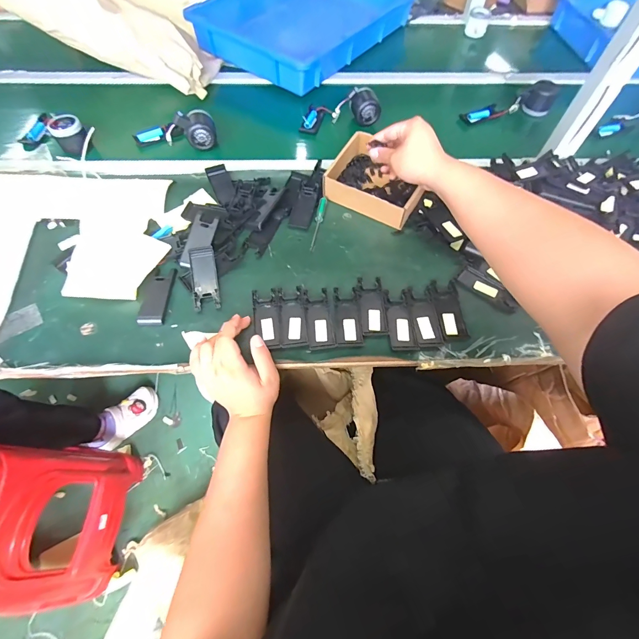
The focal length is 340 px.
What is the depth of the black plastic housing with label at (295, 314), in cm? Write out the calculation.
Opposite edges: (296, 288), (300, 346)
Real size ≈ 8.8 cm
Apparent size = √((300 - 296)² + (346 - 288)²) = 58 px
Distance from the camera = focal length × real size / apparent size = 340 × 8.8 / 58 = 51.6 cm
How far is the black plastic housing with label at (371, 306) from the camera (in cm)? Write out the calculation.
Opposite edges: (360, 278), (371, 335)
Real size ≈ 8.9 cm
Apparent size = √((371 - 360)² + (335 - 278)²) = 58 px
Distance from the camera = focal length × real size / apparent size = 340 × 8.9 / 58 = 52.2 cm
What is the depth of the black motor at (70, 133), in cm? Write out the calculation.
Opposite edges: (51, 117), (81, 155)
Real size ≈ 9.4 cm
Apparent size = √((81 - 51)² + (155 - 117)²) = 48 px
Distance from the camera = focal length × real size / apparent size = 340 × 9.4 / 48 = 66.6 cm
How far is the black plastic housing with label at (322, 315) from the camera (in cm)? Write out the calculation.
Opposite edges: (322, 288), (332, 347)
Real size ≈ 9.0 cm
Apparent size = √((332 - 322)² + (347 - 288)²) = 60 px
Distance from the camera = focal length × real size / apparent size = 340 × 9.0 / 60 = 51.0 cm
